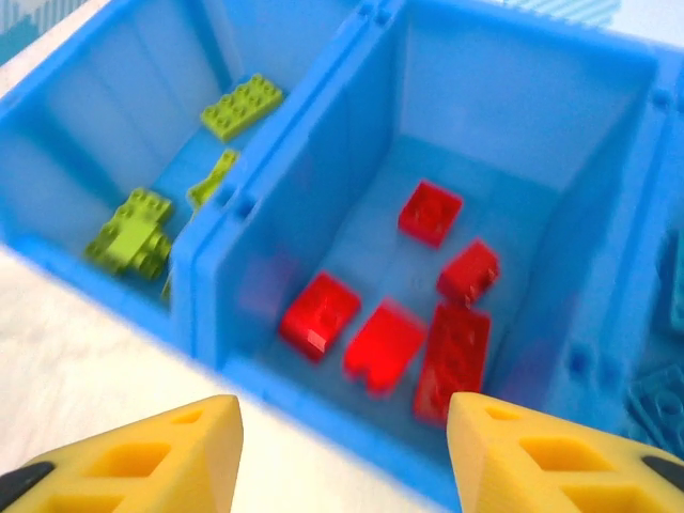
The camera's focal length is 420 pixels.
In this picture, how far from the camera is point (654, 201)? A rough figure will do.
Estimated at 17 cm.
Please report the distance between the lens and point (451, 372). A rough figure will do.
Somewhere near 23 cm.
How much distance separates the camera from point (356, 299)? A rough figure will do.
Looks like 26 cm.
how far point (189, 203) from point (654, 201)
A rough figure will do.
~28 cm
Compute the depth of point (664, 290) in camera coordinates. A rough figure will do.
I'd estimate 25 cm.
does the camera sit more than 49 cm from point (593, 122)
No
